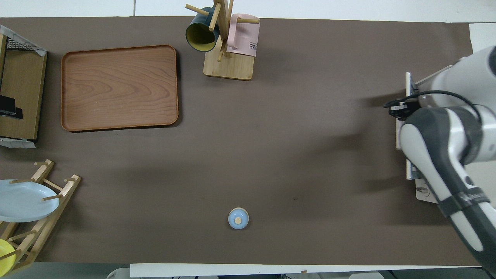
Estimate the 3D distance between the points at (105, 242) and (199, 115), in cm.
48.7
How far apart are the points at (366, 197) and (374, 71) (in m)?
0.414
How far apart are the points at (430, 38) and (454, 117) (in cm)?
63.1
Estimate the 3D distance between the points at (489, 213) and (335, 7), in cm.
77.0
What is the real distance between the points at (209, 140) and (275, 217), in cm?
32.4
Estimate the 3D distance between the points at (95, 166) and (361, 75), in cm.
91.3
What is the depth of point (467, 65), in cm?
39.9
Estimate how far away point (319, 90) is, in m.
0.874
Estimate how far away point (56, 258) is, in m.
0.814
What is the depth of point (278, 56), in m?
0.879
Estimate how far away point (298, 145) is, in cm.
85.0
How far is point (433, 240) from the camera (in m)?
0.829
